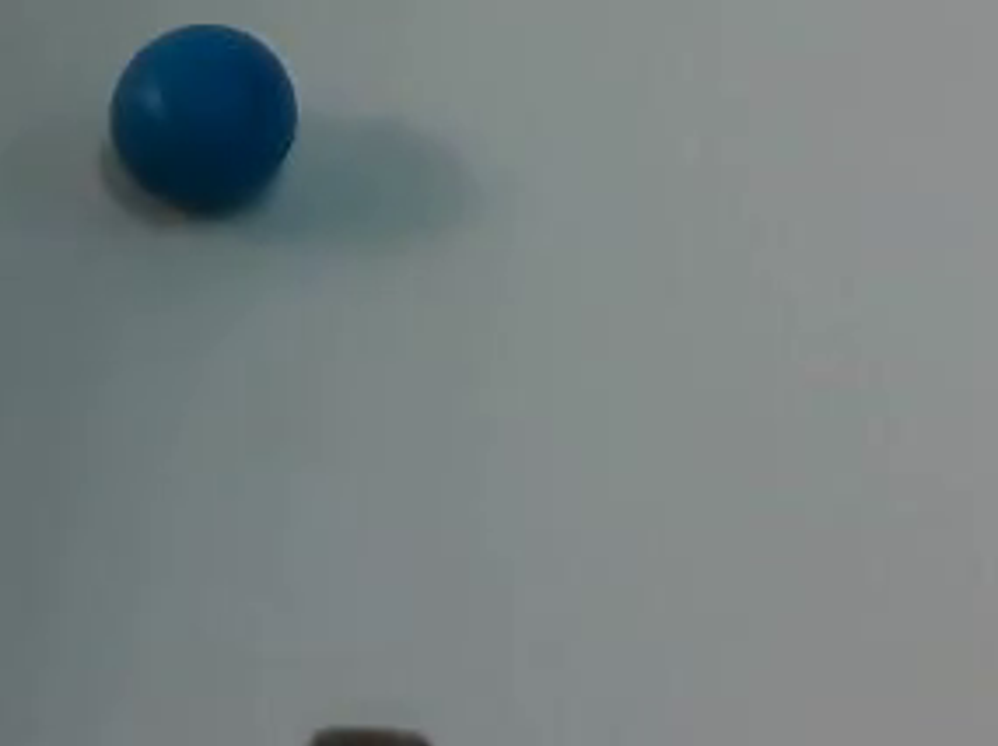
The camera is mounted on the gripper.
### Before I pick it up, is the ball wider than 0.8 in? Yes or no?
yes

